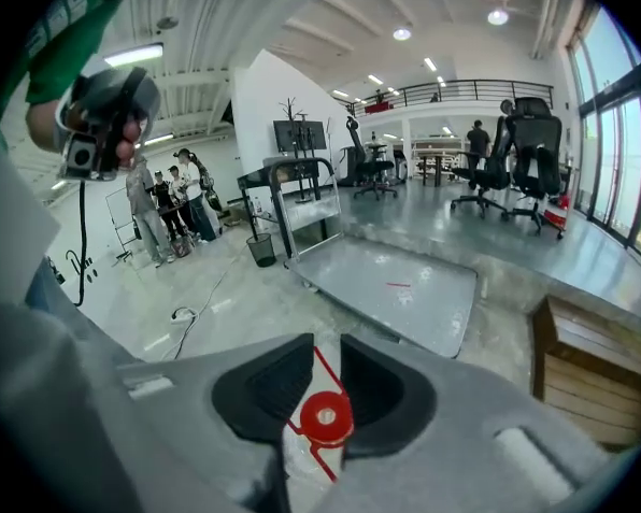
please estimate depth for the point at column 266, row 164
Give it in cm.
113.9 centimetres

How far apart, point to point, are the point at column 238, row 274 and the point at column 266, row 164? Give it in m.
1.006 metres

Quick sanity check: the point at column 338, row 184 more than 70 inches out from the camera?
yes

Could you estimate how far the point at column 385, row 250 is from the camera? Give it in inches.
43.3 inches

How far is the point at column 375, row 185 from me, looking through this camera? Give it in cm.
223.5 centimetres

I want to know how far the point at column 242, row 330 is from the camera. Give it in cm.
87.1 centimetres

